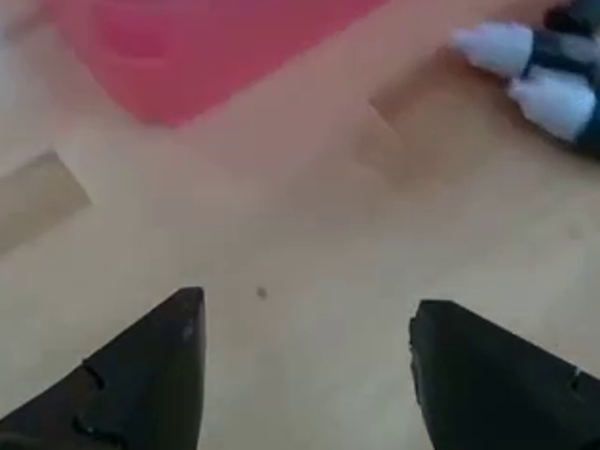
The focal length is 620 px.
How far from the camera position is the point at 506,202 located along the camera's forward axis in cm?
20.4

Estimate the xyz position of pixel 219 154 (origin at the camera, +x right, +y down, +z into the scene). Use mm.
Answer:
(-26, -23, 196)

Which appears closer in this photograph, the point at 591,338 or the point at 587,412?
the point at 587,412

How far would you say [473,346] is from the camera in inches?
3.34

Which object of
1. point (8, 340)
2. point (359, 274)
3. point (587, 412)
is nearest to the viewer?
point (587, 412)

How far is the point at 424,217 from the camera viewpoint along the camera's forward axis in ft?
0.650

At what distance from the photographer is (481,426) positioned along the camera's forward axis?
0.083 metres

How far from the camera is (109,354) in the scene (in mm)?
77

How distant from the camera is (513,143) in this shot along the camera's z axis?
212 millimetres

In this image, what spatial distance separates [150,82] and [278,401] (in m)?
0.095

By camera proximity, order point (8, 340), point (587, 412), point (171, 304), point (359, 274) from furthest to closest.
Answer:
point (359, 274) > point (8, 340) > point (171, 304) > point (587, 412)

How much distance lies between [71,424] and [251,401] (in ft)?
0.380

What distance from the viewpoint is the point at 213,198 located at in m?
0.190

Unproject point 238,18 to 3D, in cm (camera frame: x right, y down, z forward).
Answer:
(-1.7, -5.5, 16.1)

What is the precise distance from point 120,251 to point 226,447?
6.4 cm

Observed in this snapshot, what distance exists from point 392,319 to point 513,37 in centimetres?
10.2

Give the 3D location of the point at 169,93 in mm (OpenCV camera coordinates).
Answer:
(-38, -38, 176)

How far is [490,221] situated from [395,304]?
0.043 m

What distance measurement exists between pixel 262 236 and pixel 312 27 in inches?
2.88

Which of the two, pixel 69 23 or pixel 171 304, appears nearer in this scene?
pixel 171 304

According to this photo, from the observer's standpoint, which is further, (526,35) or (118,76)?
(526,35)

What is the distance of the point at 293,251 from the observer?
0.188 metres

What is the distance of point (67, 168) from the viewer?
18.7 cm
